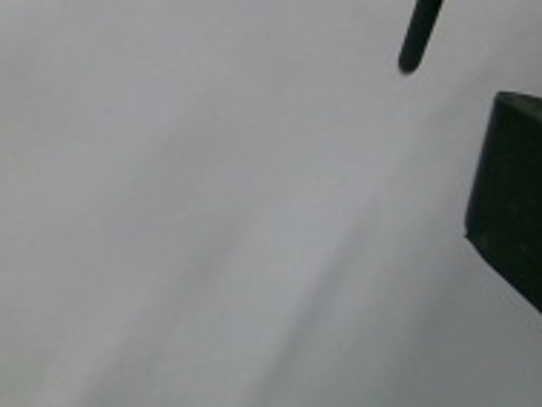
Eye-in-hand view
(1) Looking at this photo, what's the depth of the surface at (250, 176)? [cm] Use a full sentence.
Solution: The distance from the camera to the surface at (250, 176) is 21.7 cm.
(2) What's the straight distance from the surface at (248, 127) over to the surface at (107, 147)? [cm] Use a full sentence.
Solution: distance from the surface at (248, 127) to the surface at (107, 147) is roughly 5.1 cm
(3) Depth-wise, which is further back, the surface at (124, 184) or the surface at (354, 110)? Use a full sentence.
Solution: Between the surface at (124, 184) and the surface at (354, 110), the one lying at greater depth is the surface at (354, 110).
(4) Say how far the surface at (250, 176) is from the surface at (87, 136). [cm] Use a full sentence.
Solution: The surface at (87, 136) lies at a distance from the surface at (250, 176) of about 5.8 cm.
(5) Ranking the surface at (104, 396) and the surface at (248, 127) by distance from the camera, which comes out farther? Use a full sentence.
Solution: As for the surface at (104, 396) and the surface at (248, 127), the farther away is the surface at (248, 127).
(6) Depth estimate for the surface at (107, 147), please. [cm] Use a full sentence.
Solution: The camera is separated from the surface at (107, 147) by 20.9 cm.
